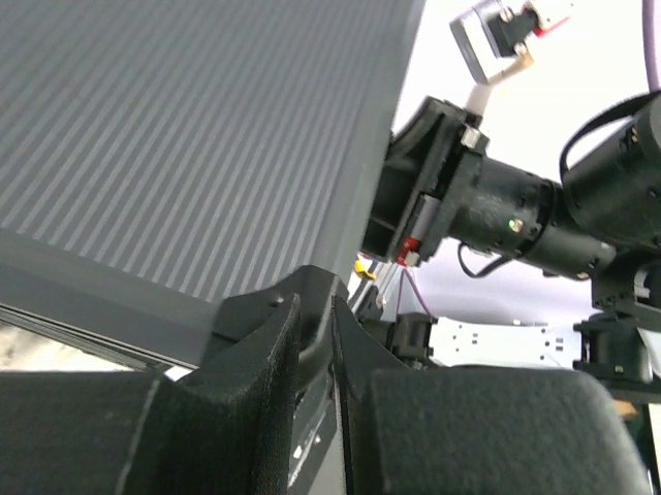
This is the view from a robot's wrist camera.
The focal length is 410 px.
What distance separates the point at (93, 327) from the camera? Give it in metres. Roughly is fine.
0.13 meters
I need the depth offset of the point at (636, 375) relative to the point at (206, 439), please. Give it in metres. Roughly is fine.
0.39 meters
Distance from camera to the point at (452, 157): does it exceed 0.5 meters? Write 1 for yes and 0 for no.
0
What's the distance to the point at (354, 345) from the camera position? Give it in metres. Roughly is fine.
0.10 meters
